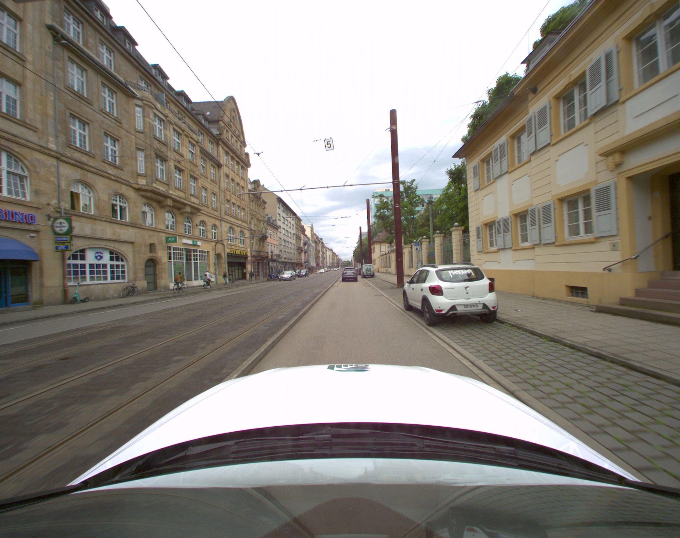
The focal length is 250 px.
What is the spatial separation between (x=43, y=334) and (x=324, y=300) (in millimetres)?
8818

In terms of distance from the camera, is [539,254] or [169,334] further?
[539,254]

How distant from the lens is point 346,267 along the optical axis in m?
28.9

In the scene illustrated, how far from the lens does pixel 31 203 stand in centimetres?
1327

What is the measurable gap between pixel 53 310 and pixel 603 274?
867 inches

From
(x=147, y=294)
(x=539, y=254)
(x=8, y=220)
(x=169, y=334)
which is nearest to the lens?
(x=169, y=334)

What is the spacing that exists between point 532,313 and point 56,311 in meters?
19.8

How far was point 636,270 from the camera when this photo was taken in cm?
619

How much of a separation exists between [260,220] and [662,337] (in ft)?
162

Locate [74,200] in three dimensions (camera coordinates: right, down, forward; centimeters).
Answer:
(-1730, -425, 1626)

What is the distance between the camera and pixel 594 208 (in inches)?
266

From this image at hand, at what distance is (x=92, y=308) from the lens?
13331 millimetres

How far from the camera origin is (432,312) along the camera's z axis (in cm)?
636

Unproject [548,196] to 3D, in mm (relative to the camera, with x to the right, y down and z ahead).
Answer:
(6717, -2293, 8393)

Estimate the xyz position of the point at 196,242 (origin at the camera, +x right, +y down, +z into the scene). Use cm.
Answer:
(-1592, -260, 2737)

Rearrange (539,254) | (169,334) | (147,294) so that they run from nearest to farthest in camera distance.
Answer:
(169,334) < (539,254) < (147,294)

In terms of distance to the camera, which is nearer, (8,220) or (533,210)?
(533,210)

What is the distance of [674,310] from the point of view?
5.03 meters

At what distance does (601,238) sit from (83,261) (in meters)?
25.2

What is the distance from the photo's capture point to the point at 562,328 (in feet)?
17.1

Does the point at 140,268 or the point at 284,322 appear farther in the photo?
the point at 140,268

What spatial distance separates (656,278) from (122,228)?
26.8 metres

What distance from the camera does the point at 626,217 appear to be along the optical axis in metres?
6.12
